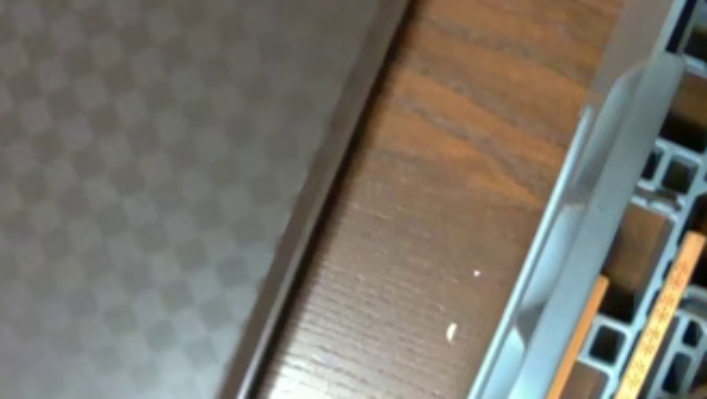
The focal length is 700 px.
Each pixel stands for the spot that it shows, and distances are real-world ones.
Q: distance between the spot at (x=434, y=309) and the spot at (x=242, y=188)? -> The distance is about 8.9 cm.
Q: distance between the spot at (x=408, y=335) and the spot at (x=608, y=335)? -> The distance is about 7.7 cm.
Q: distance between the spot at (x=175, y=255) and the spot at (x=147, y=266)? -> The distance is about 1.2 cm.
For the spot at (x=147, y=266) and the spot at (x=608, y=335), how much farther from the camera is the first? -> By about 4.8 cm.
